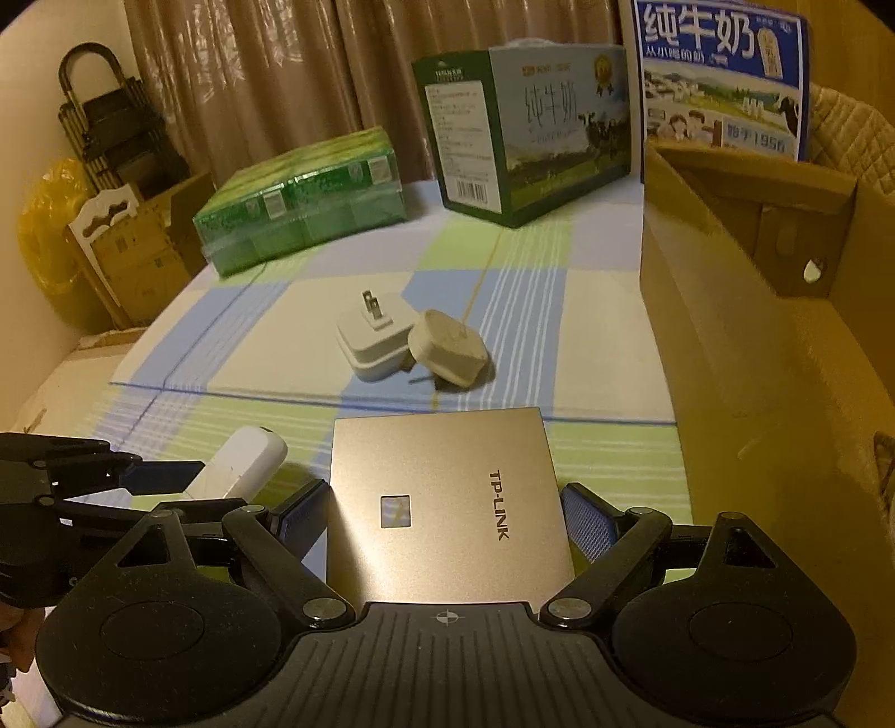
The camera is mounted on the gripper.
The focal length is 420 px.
which nearer the white plug adapter at column 371, row 332 vs the cardboard box at column 530, row 127 = The white plug adapter
the white plug adapter at column 371, row 332 width estimate = 6 cm
